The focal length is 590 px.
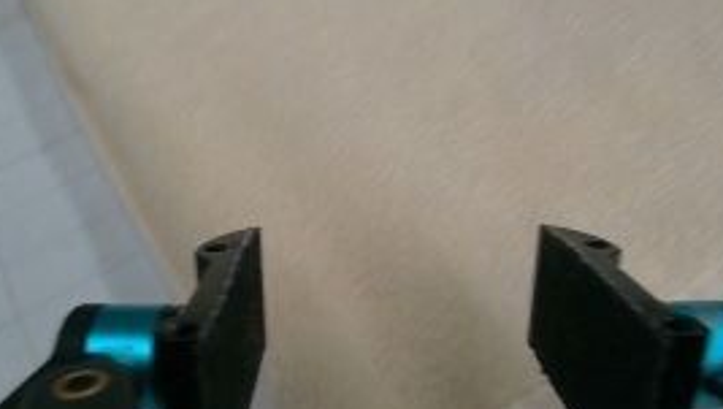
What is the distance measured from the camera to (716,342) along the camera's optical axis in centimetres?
7.6

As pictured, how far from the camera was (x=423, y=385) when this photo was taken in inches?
5.21

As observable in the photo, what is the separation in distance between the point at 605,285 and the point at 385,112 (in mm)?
117

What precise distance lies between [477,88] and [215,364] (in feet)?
0.48

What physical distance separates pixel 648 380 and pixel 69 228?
0.511ft

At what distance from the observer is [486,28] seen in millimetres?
213

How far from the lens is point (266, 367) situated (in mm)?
133

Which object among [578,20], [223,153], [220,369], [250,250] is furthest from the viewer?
[578,20]

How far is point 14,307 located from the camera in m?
0.15

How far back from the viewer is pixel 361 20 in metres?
0.22

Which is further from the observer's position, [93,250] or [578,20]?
[578,20]

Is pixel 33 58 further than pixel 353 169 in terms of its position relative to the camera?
Yes

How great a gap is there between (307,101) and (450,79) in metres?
0.05

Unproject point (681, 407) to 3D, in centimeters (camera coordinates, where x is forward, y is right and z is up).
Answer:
(6.9, 3.8, -2.4)

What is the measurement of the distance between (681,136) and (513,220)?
0.198 feet

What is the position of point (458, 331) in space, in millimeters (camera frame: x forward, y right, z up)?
(139, 23, -30)

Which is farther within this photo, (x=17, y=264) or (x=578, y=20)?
(x=578, y=20)

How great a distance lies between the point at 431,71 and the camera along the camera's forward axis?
0.20 meters

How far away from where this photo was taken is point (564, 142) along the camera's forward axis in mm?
180

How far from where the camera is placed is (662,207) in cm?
16.4

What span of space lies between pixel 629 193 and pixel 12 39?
22.7 cm

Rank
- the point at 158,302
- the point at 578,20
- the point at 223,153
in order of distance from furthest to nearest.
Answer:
1. the point at 578,20
2. the point at 223,153
3. the point at 158,302

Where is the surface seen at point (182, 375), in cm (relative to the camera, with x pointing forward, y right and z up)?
(6.7, -2.1, -2.0)
